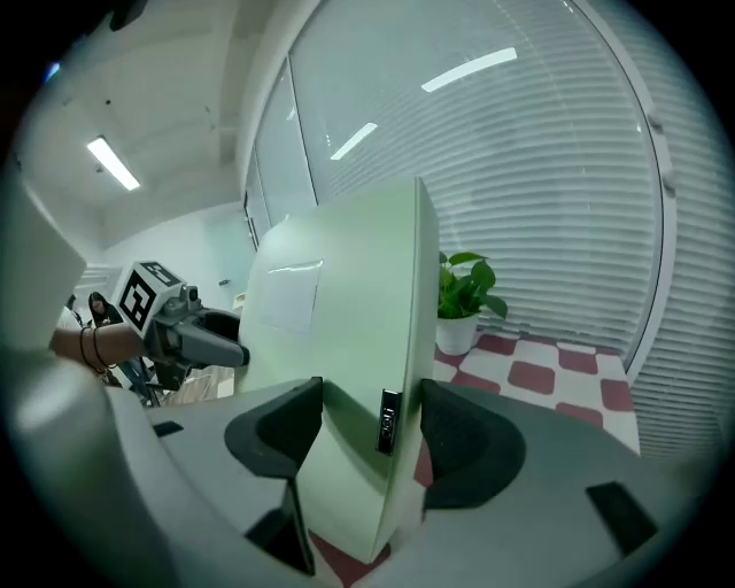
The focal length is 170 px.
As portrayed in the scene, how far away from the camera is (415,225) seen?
0.322 ft

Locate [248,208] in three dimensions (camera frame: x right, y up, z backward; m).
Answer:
(-2.324, 1.648, -2.754)

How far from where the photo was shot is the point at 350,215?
117mm

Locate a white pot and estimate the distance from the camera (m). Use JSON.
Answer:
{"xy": [456, 335], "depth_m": 0.319}

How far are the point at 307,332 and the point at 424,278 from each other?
8.3 cm

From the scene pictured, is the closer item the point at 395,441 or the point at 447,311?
the point at 395,441

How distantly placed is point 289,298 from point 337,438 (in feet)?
0.339

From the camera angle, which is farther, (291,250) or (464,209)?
(464,209)

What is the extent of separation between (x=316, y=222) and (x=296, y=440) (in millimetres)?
144

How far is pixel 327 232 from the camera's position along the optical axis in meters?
0.123

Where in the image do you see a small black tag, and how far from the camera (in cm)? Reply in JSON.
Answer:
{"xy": [389, 423], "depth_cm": 7.6}

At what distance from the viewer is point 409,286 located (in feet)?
0.299

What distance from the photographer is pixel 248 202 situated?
8.071 ft

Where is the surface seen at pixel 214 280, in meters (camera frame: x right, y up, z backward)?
(-2.957, 0.249, -2.659)

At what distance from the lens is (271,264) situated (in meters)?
0.151

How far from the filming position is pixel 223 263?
2.739 m

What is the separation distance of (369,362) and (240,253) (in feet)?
12.740

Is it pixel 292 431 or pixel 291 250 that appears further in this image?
pixel 291 250

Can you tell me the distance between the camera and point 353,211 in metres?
0.117
